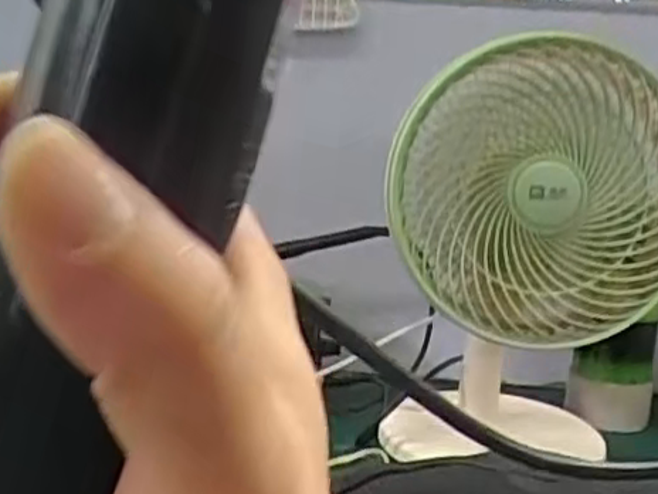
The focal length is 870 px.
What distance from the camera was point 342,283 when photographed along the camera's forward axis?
0.90m

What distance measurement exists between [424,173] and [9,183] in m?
0.56

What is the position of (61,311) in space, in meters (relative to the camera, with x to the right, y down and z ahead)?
(-0.033, 0.008, 0.107)

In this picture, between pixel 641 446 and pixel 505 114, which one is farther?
pixel 641 446

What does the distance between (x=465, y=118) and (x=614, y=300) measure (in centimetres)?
17.2

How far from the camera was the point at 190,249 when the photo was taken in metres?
0.12

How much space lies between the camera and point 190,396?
0.359 feet

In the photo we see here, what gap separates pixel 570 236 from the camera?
62.5 centimetres

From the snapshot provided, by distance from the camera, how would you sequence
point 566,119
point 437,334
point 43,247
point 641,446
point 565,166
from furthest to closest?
point 641,446 → point 437,334 → point 566,119 → point 565,166 → point 43,247

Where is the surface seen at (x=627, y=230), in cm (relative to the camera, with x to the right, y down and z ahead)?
(21.7, -1.2, 62.4)

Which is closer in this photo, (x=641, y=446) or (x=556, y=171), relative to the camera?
(x=556, y=171)

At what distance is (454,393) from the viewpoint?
82.6 cm

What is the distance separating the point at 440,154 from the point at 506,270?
0.328 ft

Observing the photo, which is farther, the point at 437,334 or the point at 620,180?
the point at 437,334

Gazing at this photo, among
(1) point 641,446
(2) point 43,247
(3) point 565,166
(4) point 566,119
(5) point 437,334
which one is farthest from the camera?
(1) point 641,446

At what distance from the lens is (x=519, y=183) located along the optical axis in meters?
0.63

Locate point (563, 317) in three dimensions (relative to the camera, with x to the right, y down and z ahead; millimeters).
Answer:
(174, 52, 640)

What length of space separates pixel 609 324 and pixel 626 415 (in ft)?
0.78

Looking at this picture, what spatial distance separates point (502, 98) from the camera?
606mm

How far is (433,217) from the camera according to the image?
67.3 centimetres

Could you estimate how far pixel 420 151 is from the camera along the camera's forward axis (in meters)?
0.66

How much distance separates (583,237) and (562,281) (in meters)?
0.04

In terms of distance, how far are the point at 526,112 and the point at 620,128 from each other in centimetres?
6.8
